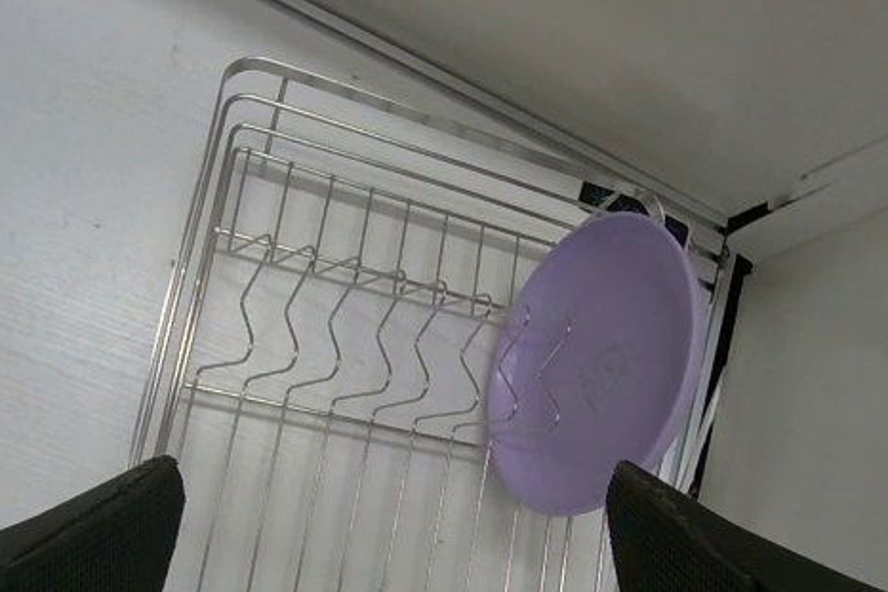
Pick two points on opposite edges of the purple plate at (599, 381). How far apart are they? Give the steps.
True size ≈ 19.4 cm
Edge pixels: (566, 514), (622, 213)
Size in the image = √((622 - 566)² + (514 - 213)²) = 306 px
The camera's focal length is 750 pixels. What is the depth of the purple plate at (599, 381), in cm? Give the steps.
Depth = focal length × true size / size in the image = 750 × 19.4 / 306 = 47.5 cm
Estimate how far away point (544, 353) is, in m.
0.537
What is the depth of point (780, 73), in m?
0.509
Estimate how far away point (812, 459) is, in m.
0.573
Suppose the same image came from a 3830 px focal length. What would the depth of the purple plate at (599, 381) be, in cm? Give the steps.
Depth = focal length × true size / size in the image = 3830 × 19.4 / 306 = 242.8 cm
